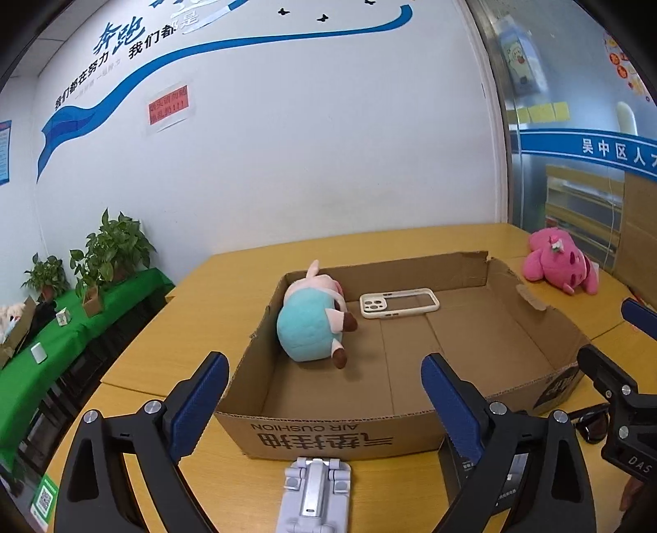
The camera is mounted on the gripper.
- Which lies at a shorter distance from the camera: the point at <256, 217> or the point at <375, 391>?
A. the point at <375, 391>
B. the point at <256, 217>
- A. the point at <375, 391>
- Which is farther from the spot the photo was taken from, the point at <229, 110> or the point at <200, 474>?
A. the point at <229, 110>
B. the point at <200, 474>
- A. the point at <229, 110>
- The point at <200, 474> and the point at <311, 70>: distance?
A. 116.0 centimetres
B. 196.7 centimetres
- A. 116.0 centimetres
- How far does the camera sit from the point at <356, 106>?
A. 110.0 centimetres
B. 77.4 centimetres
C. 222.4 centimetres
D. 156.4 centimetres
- B. 77.4 centimetres
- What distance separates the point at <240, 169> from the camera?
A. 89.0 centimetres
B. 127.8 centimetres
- A. 89.0 centimetres
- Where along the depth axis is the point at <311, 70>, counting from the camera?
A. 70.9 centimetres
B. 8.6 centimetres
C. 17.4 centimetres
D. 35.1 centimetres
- A. 70.9 centimetres
